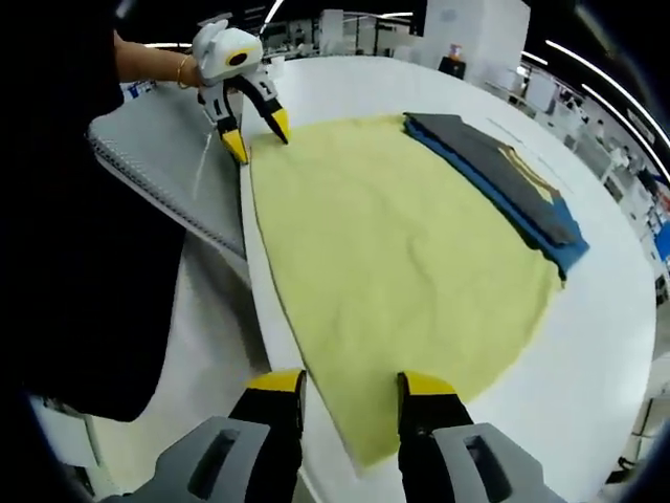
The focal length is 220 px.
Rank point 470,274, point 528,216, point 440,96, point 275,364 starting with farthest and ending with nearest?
1. point 440,96
2. point 528,216
3. point 470,274
4. point 275,364

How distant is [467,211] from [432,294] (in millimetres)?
104

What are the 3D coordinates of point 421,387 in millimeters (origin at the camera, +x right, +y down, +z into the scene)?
(33, 52, 86)

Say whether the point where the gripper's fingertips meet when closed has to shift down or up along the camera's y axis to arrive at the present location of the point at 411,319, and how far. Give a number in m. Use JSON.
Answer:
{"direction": "up", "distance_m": 0.024}

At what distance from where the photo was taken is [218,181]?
0.640 feet

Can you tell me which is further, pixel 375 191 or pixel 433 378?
pixel 375 191

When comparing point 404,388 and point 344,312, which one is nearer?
point 404,388

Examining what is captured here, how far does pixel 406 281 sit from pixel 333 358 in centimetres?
7.1

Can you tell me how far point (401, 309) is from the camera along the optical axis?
0.456 ft

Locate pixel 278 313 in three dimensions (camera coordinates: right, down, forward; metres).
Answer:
(-0.045, 0.029, 0.139)

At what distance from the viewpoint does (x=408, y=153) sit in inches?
9.35

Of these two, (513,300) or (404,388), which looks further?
(513,300)

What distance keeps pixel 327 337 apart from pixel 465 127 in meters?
0.423

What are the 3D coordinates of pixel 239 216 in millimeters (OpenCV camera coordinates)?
(-110, -54, 201)

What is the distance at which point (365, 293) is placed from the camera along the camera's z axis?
0.475 ft

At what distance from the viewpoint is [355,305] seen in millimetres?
141

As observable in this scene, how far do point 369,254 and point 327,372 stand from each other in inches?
3.43

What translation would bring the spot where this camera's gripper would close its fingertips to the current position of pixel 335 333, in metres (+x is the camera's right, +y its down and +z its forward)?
(-0.019, -0.017, 0.003)

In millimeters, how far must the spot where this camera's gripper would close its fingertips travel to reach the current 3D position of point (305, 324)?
44

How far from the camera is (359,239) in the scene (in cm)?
16.8

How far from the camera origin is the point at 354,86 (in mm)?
434

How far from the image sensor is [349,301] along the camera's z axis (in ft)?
0.466

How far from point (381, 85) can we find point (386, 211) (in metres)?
0.542

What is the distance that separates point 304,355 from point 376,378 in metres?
0.045

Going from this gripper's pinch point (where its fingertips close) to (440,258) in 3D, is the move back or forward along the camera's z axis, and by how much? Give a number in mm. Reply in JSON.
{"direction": "forward", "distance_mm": 32}

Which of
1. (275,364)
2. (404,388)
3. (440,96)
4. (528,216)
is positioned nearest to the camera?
(404,388)

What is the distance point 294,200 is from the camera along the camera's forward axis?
190 millimetres
